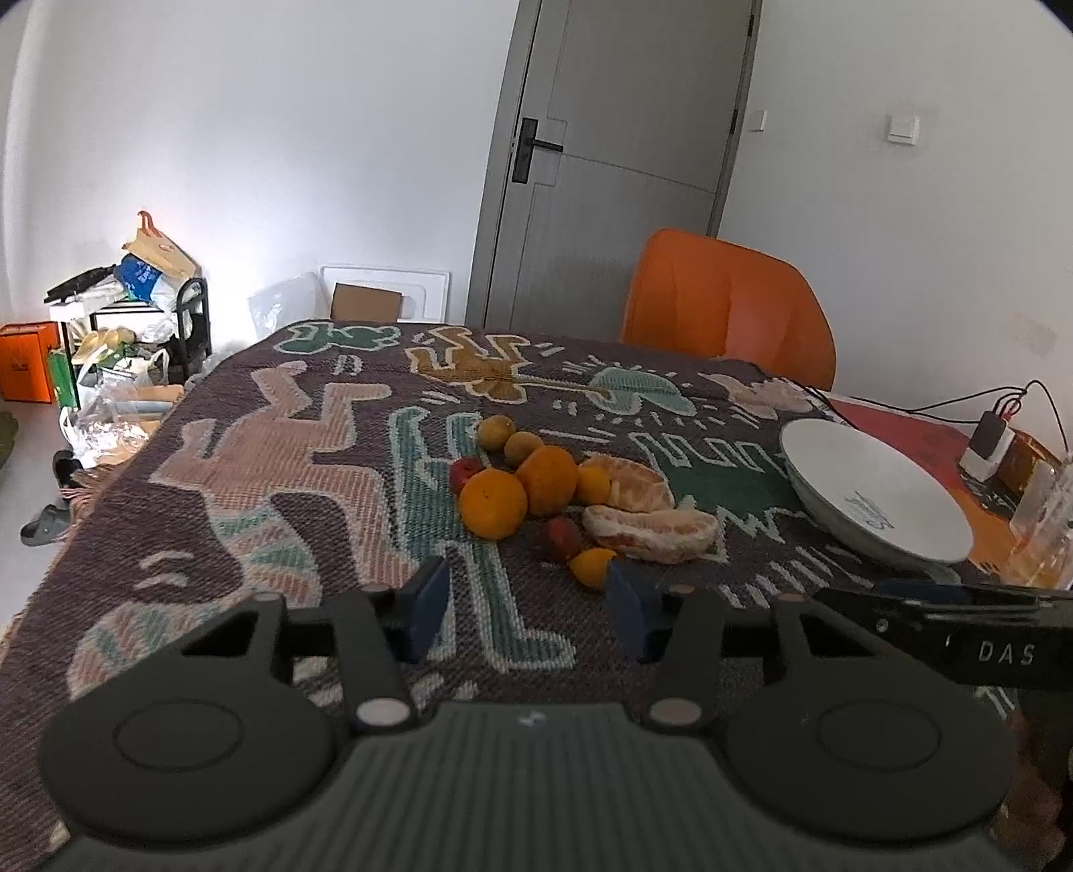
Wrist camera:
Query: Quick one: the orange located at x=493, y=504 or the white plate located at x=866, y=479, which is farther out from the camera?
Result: The white plate, it's more distant.
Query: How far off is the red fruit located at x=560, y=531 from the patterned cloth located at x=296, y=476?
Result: Around 0.166 m.
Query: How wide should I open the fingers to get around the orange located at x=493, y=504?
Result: Approximately 0.038 m.
